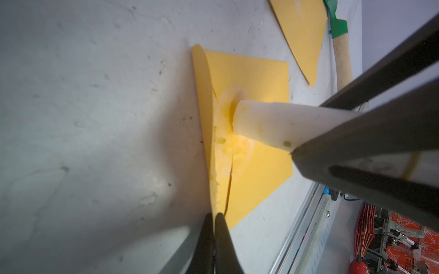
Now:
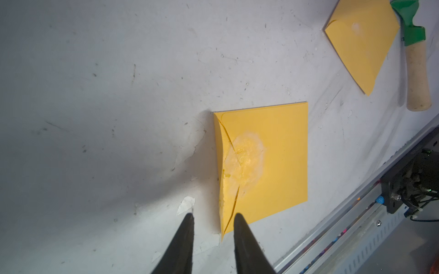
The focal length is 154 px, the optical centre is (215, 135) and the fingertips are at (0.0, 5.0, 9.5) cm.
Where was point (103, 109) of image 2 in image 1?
out of view
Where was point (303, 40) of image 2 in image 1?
[246, 7]
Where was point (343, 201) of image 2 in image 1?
[303, 201]
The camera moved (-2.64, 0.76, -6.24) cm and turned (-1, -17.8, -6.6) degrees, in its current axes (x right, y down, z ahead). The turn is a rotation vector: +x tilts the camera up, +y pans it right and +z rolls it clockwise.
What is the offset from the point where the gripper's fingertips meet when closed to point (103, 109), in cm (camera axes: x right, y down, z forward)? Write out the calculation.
Same point in image 1: out of view, so can't triangulate
Depth by eye ≈ 10.3 cm
Right of the camera = (x - centre x) * depth / focal length = (103 - 215) * 10.3 / 154 = -7.5 cm
Down from the camera = (y - centre y) * depth / focal length = (109 - 135) * 10.3 / 154 = -1.7 cm
From the fingertips = (right, down, depth) - fingertips = (-7.5, -1.7, 10.3) - (0.0, 5.0, 9.5) = (-7.5, -6.7, 0.8) cm
If I closed now, would that point be between the fingertips? no
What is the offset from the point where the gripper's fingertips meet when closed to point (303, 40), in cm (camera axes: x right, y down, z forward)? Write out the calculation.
Same point in image 1: (246, 7)
Lens distortion: small
Corrected for the turn = (246, 7) rotated by (1, 17.8, 6.6) degrees = (320, -8)
Shift in y = -8 - 40 = -48 px
Pixels from centre = -8 - 135 = -143 px
Depth = (focal length * move down - pixels from centre * move ahead) / shift = (154 * 0.76 - (-143) * (-6.24)) / (-48) = (117.04 - 892.32) / (-48) = -775.28 / (-48) = 16.2 cm
Right of the camera ≈ 9.3 cm
Down from the camera ≈ -9.4 cm
From the fingertips = (right, down, depth) - fingertips = (9.3, -9.4, 16.2) - (0.0, 5.0, 9.5) = (9.3, -14.4, 6.7) cm
If I closed now, would that point be between the fingertips? no
